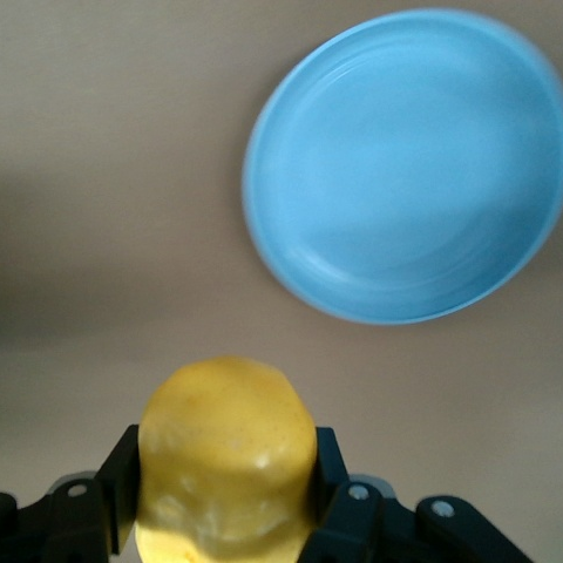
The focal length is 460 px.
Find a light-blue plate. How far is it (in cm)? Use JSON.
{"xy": [409, 158], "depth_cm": 29.4}
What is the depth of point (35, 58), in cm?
29.4
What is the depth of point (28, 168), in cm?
32.8
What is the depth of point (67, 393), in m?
0.43
